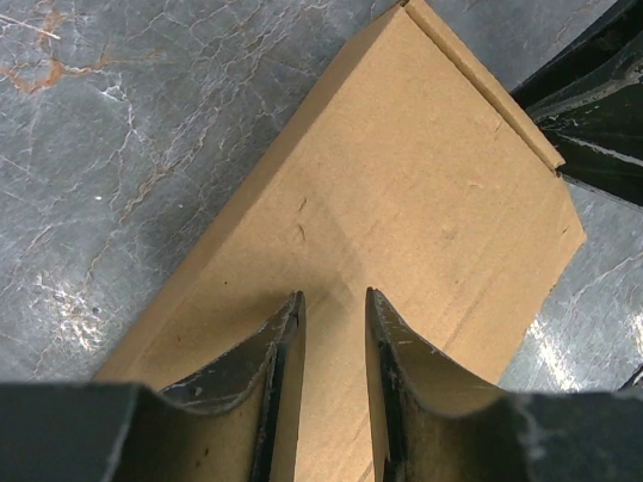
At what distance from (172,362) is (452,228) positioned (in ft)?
0.339

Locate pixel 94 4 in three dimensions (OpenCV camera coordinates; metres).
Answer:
(-0.081, -0.085, 0.170)

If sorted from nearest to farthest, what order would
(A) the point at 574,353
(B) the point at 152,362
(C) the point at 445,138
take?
(B) the point at 152,362, (C) the point at 445,138, (A) the point at 574,353

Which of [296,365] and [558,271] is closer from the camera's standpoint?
[296,365]

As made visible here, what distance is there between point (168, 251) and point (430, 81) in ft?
0.381

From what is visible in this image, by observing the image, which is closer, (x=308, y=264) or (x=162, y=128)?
(x=308, y=264)

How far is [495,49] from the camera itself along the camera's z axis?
22.9cm

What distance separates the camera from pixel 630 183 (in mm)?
179

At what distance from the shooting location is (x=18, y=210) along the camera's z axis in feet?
0.550

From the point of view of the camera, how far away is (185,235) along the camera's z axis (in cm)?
18.7

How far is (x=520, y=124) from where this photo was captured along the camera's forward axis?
6.69 inches

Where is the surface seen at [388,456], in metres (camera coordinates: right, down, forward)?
(0.011, 0.036, 0.078)

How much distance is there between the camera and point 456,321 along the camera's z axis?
0.561 ft

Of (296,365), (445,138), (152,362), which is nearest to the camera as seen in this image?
(296,365)

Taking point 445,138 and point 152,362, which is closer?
point 152,362

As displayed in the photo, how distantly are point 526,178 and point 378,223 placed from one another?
2.56 inches

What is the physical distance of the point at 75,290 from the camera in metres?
0.176

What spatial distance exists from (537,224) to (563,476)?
167 mm

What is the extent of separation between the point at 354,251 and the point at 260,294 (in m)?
0.034

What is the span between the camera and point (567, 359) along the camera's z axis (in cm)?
26.2

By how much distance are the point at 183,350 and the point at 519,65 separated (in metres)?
0.211

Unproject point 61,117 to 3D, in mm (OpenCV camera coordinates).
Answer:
(-93, -44, 170)

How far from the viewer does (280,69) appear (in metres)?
0.195
